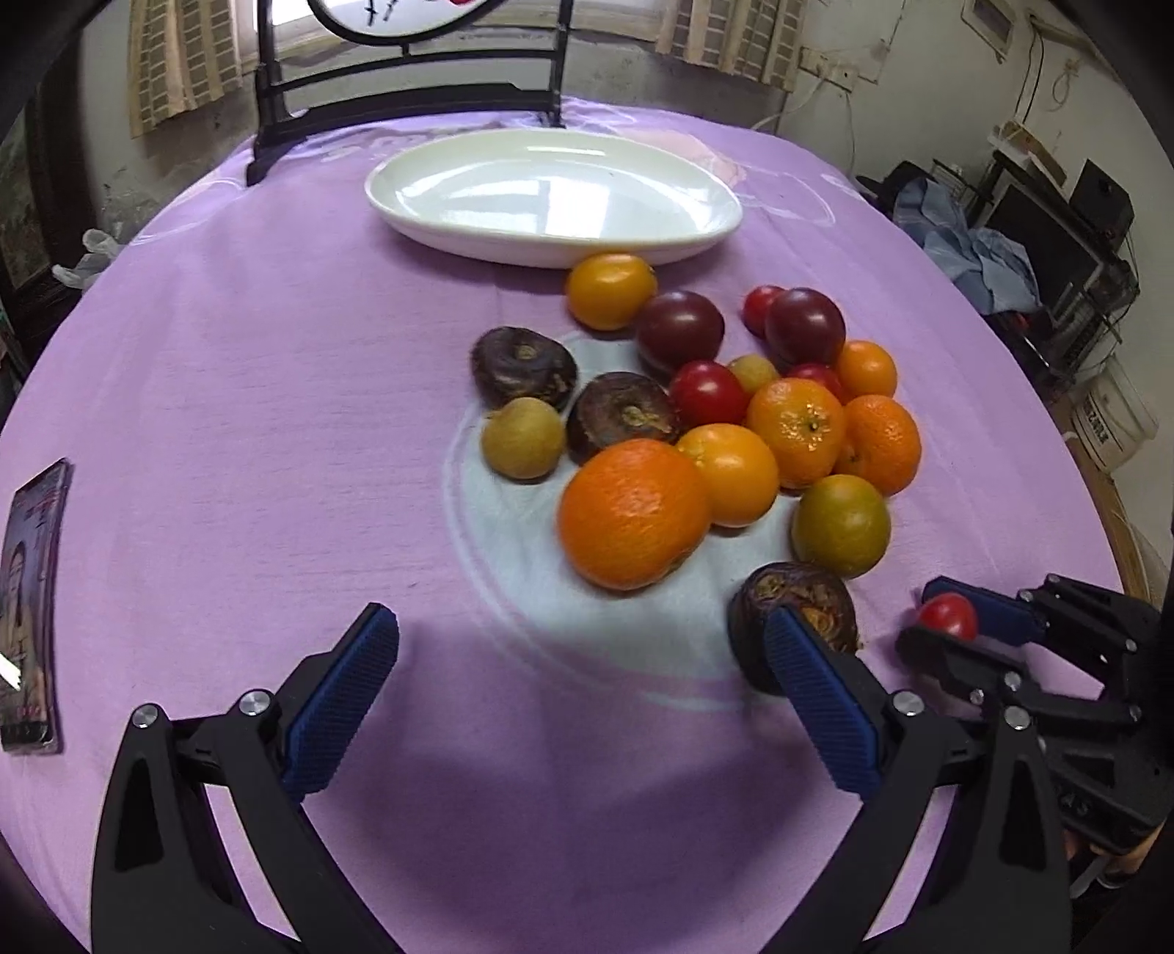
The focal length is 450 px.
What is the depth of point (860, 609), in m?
0.15
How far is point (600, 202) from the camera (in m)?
0.29
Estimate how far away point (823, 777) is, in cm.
11.0
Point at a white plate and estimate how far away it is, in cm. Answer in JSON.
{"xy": [511, 197], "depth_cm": 27.6}
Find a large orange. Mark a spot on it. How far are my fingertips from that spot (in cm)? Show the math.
Where the fingertips would meet: at (579, 600), depth ≈ 13.1 cm
Large orange: at (633, 511), depth ≈ 11.5 cm
Forward = object depth - fingertip depth = 11.5 - 13.1 = -1.6 cm
Right of the fingertips ≈ 1.4 cm
Down from the fingertips ≈ -2.7 cm
Distance = √(forward² + right² + down²) = √((-1.6)² + 1.4² + (-2.7)²) = 3.4 cm
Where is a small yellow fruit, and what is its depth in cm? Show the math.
Pixel: (523, 439)
Edges: (505, 476), (542, 400)
Size in the image = √((542 - 505)² + (476 - 400)²) = 85 px
Actual size ≈ 2.8 cm
Distance = focal length × actual size / size in the image = 450 × 2.8 / 85 = 14.8 cm
